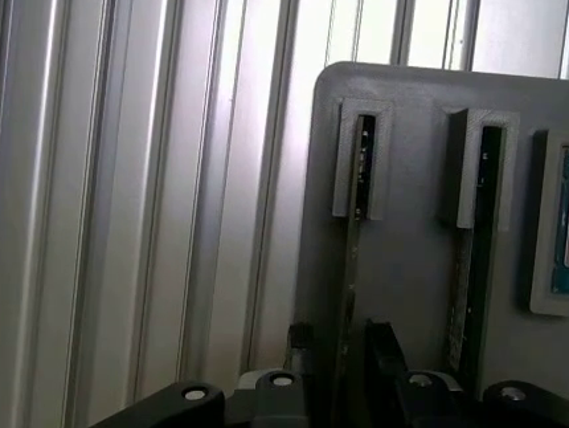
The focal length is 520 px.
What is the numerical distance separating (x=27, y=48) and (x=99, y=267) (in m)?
0.082

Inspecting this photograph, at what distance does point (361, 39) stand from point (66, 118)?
108 mm

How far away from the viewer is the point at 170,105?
18.3cm

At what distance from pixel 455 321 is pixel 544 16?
0.107 meters

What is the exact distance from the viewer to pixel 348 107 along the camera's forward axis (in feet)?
0.490

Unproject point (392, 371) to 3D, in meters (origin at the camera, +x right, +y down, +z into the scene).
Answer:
(0.024, 0.035, 0.117)

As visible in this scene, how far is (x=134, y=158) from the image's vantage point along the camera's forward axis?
18.4 cm

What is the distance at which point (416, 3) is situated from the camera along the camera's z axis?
0.174m

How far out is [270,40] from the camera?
0.585ft

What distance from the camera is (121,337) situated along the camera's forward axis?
0.190 m

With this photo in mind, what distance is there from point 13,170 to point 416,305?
0.489 feet

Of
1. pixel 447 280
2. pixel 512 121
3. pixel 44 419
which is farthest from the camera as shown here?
pixel 44 419

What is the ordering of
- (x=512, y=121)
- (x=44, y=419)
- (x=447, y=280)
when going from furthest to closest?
(x=44, y=419), (x=447, y=280), (x=512, y=121)

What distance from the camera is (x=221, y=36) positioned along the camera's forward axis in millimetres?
181

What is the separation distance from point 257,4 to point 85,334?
0.434ft

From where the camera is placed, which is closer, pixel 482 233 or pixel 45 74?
pixel 482 233

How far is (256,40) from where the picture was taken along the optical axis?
17.9cm

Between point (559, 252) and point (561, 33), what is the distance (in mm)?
74

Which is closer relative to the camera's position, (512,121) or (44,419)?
(512,121)

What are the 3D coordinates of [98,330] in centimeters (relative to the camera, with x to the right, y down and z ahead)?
(-6.6, 4.1, 19.0)

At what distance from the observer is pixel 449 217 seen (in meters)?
0.161

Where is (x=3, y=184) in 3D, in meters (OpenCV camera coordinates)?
(-0.101, -0.011, 0.189)

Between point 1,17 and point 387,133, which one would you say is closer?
point 387,133
